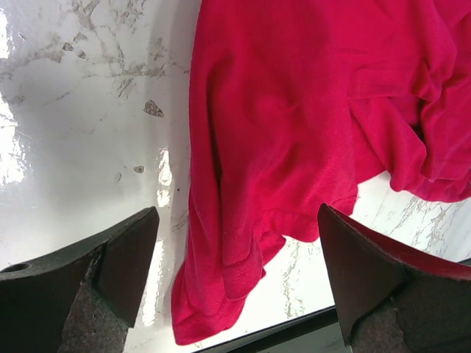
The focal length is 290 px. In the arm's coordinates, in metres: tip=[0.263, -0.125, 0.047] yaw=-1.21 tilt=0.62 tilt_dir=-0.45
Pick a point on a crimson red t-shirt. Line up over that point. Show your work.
Crimson red t-shirt: pixel (318, 95)
Spot straight below the gripper: (235, 212)
Offset right in the image ≈ 0.055 m
Offset up in the image ≈ 0.054 m
Image right, in the arm's axes = (cos(yaw), sin(yaw)) = (cos(-1.21), sin(-1.21)) = (0.353, -0.936)
Image up, in the arm's axes = (-sin(yaw), cos(yaw)) = (0.936, 0.353)
Move = offset right × image right + offset up × image up = 0.055 × (0.353, -0.936) + 0.054 × (0.936, 0.353) = (0.070, -0.032) m
Goal = tip + move = (0.263, -0.125) + (0.070, -0.032) = (0.333, -0.157) m
Length of the move = √(0.070² + (-0.032)²) = 0.077 m
Lined up before moving (within 0.02 m)? 0.077 ≥ 0.02, so no
